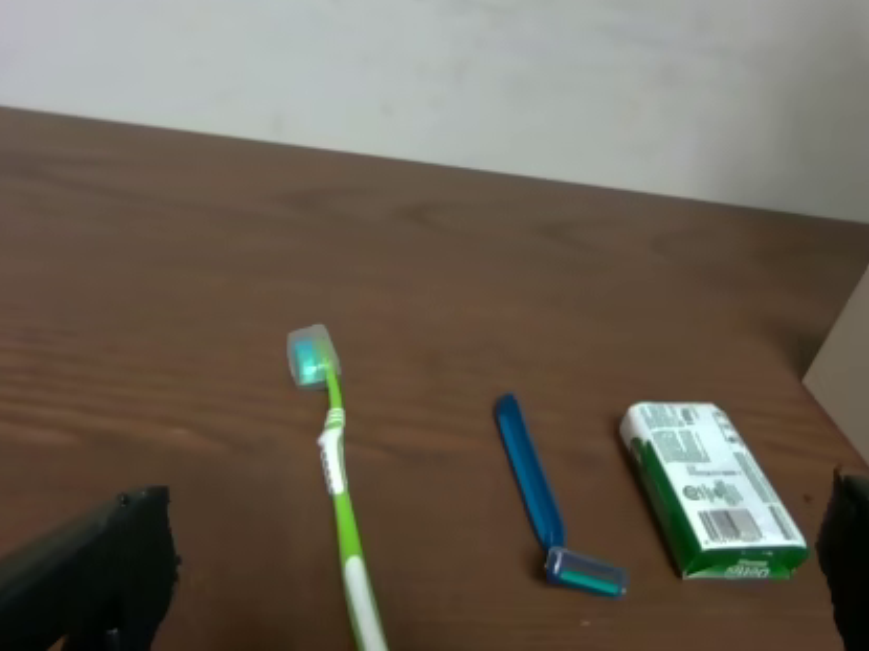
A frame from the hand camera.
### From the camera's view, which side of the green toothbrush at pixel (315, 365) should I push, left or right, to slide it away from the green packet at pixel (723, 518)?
Right.

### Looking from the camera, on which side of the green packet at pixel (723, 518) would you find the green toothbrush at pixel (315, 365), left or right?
Left.

